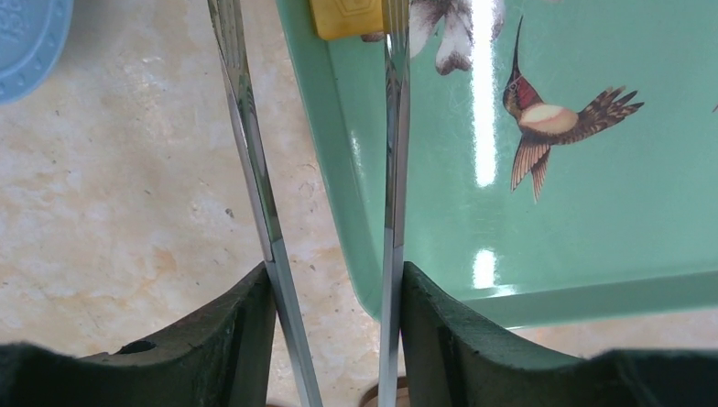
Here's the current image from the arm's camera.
> Nearer to camera: pixel (309, 258), or pixel (132, 142)? Tell me briefly.
Pixel (132, 142) is in front.
> Camera-to-pixel (648, 154) range? Tell me briefly.
7.3 inches from the camera.
> In terms of depth, which comes first from the camera: pixel (608, 124) or pixel (484, 259)? Tell me briefly.
Should be pixel (608, 124).
> Would you say pixel (529, 89) lies more than 2.9 inches from where the camera is? (yes/no)
Yes
> Report the point-to-point distance between pixel (484, 259) and pixel (501, 174). Tell me briefly.
Close to 2.1 inches.
> In this picture, how far from the camera is pixel (501, 174)? Tell me briefly.
It's about 7.6 inches away.
> I need the actual distance from pixel (608, 124) to pixel (648, 154), not the on-screen one. Tell me briefly.
Straight line: 1.1 inches.
> What is the true 3D distance from pixel (309, 258) to pixel (132, 142)? Tell me briefly.
Approximately 4.3 inches.
